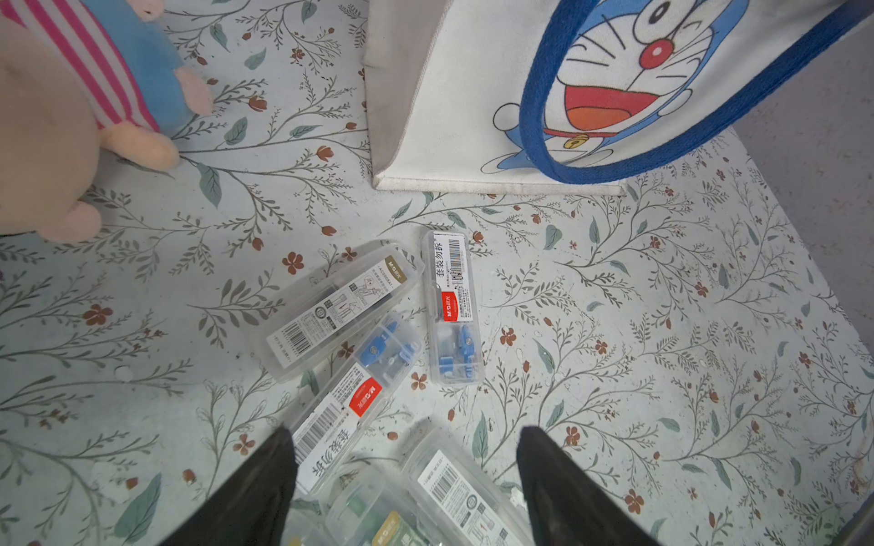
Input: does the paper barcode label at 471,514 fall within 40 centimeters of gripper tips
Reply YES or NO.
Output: YES
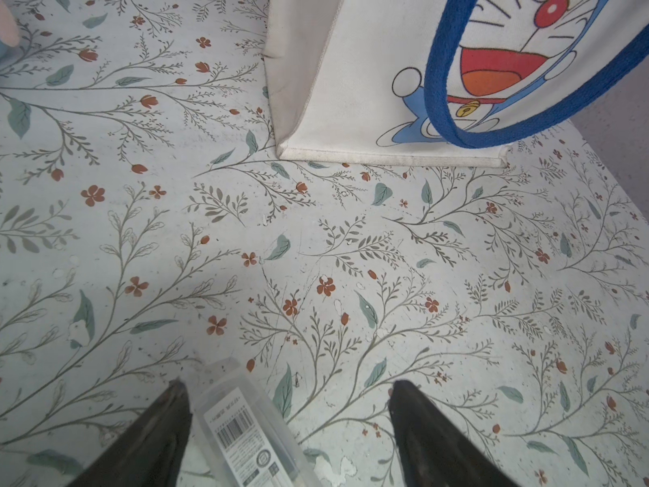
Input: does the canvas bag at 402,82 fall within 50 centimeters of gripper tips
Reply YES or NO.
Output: YES
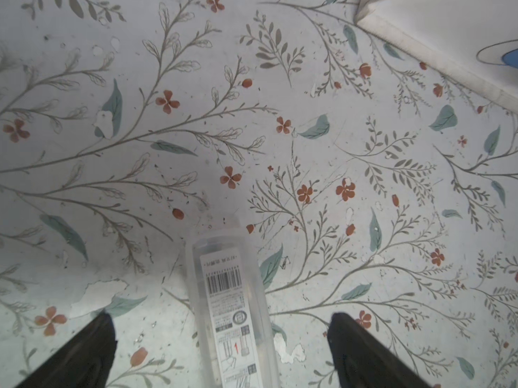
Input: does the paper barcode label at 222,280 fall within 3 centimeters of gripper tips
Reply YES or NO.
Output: NO
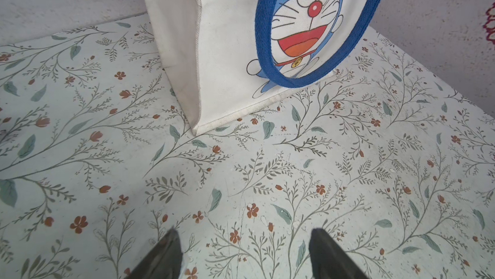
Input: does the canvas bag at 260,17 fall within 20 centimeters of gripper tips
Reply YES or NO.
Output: YES
